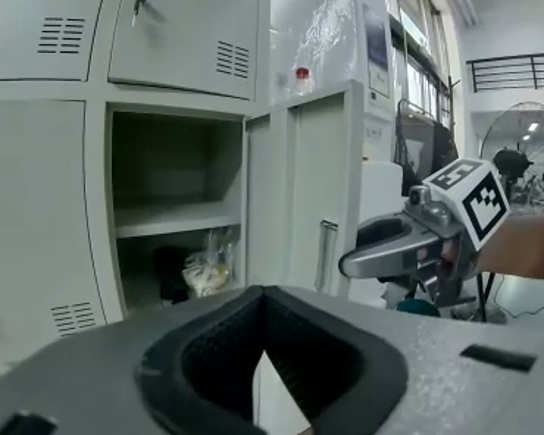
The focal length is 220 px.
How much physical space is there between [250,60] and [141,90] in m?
0.215

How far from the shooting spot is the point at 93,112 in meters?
0.243

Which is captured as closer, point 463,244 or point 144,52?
point 463,244

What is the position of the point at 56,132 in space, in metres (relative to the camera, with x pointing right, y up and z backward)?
(-0.305, 0.107, -0.219)

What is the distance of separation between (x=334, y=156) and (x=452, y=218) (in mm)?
142

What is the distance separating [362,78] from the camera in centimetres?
121.4

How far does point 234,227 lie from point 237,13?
0.481 meters

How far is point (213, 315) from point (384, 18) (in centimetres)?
223.8

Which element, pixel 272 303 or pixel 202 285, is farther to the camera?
pixel 202 285

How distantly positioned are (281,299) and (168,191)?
2.279 feet

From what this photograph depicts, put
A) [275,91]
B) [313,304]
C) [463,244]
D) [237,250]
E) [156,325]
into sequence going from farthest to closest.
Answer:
[237,250] → [275,91] → [463,244] → [313,304] → [156,325]

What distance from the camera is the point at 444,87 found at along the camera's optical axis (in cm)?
311.3

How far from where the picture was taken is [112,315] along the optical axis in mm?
332

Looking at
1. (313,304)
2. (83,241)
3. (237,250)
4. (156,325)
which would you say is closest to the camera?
(156,325)

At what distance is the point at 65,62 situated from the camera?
0.195 m

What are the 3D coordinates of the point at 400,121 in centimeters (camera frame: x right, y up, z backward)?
(104.0, 73.3, -152.8)

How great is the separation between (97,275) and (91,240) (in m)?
0.062

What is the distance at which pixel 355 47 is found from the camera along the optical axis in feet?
2.048

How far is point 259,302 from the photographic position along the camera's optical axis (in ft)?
0.348

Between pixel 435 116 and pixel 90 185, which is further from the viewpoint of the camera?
pixel 435 116

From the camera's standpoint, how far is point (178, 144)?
2.206 feet

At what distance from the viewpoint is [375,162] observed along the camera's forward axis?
1.904ft

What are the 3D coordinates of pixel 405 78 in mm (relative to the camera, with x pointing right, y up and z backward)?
(1631, 1596, -2114)
